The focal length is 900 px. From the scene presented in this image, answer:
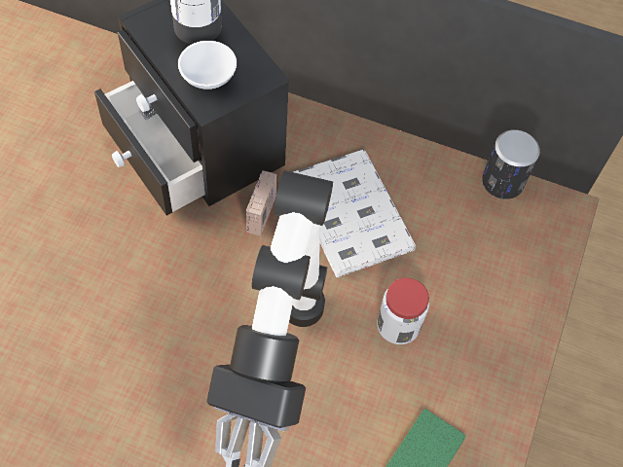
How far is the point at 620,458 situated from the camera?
7.302 feet

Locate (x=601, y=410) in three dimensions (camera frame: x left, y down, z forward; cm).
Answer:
(-73.1, 44.6, 228.5)

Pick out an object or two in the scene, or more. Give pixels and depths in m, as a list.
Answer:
- book (358, 216): 1.520 m
- can (510, 163): 1.477 m
- box (261, 202): 1.459 m
- bowl (207, 64): 1.387 m

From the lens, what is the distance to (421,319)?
4.440ft

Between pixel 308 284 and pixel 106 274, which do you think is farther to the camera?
pixel 106 274

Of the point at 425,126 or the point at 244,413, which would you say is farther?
the point at 425,126

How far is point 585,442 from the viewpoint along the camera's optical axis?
7.355ft

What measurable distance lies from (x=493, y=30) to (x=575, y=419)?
1.140 metres

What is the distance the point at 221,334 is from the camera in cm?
141.9

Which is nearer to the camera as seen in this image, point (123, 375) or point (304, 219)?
point (304, 219)

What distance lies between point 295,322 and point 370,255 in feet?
0.571

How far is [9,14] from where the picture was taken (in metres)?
1.724

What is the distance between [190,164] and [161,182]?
0.455ft

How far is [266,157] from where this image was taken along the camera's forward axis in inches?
59.82

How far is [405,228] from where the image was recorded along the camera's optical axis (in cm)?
151.3

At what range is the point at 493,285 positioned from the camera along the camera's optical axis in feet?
4.873

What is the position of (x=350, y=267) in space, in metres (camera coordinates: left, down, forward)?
(-0.064, 0.055, 1.471)

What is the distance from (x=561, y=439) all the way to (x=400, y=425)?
1031 millimetres
